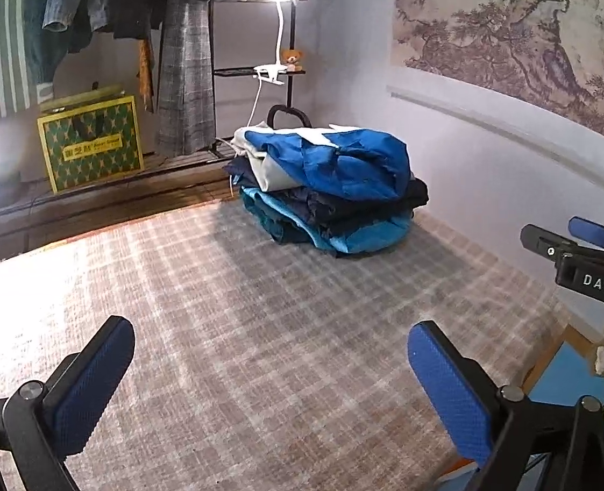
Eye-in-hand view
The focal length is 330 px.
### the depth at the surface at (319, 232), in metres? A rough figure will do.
0.52 m.

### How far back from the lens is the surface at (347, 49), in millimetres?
1392 mm or so.

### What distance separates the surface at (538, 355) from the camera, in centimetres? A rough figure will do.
Roughly 39 cm from the viewpoint.

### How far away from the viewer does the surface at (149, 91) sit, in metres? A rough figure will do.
That's 0.92 m.

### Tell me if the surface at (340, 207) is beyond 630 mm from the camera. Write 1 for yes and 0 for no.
0

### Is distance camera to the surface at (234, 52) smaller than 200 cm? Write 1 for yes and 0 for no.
1

